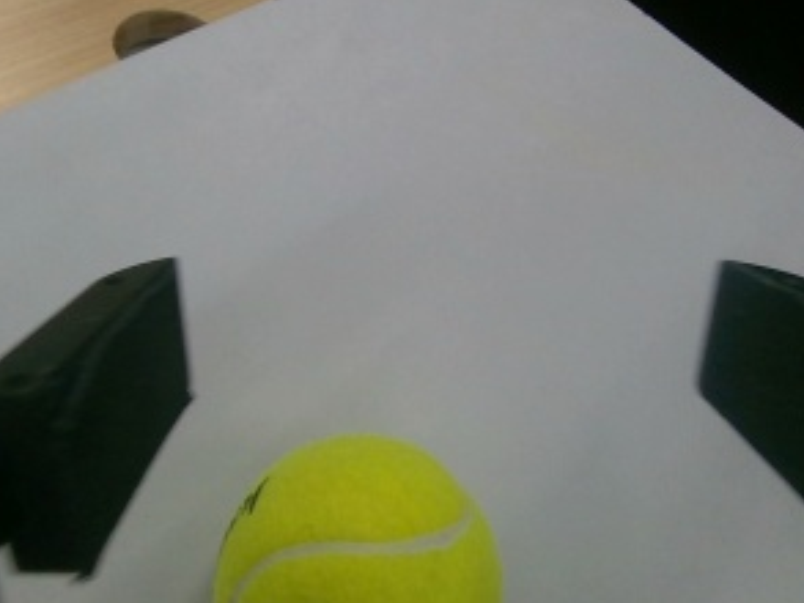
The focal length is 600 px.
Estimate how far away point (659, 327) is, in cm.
24.6
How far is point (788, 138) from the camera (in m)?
0.331
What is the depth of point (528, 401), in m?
0.214
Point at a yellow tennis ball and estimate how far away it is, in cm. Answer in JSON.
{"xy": [358, 533], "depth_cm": 11.8}
